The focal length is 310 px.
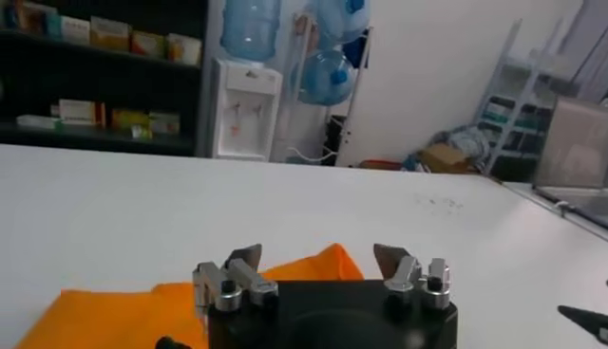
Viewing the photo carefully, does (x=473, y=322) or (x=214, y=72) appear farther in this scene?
(x=214, y=72)

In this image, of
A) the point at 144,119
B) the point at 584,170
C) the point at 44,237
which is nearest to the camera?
the point at 44,237

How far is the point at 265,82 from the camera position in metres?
1.439

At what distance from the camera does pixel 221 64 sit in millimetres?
1359

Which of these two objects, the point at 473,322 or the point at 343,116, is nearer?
the point at 473,322

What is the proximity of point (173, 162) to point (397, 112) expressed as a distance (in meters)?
1.946

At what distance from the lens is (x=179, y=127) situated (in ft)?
5.457

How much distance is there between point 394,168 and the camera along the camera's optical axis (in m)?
2.353

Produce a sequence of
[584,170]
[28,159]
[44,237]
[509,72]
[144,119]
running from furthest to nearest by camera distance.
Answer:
[509,72] → [144,119] → [584,170] → [28,159] → [44,237]

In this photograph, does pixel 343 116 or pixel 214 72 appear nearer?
pixel 214 72

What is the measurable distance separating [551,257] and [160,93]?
66.60 inches

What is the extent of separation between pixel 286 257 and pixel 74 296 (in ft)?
0.677

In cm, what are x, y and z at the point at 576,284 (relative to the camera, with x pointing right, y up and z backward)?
(40.4, -15.6, -46.1)

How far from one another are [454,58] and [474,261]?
6.956 feet

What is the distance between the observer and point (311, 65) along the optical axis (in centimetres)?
154.9

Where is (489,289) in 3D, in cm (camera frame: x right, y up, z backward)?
(24.1, -14.3, -40.5)

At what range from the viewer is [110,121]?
1.549m

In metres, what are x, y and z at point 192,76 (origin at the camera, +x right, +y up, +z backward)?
(-0.580, 0.535, -1.617)

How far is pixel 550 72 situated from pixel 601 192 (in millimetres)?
1998

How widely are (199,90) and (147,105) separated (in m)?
0.276

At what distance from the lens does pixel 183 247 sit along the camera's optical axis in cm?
35.2

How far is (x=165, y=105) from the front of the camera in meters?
1.644

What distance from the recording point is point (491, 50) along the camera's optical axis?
7.356 ft
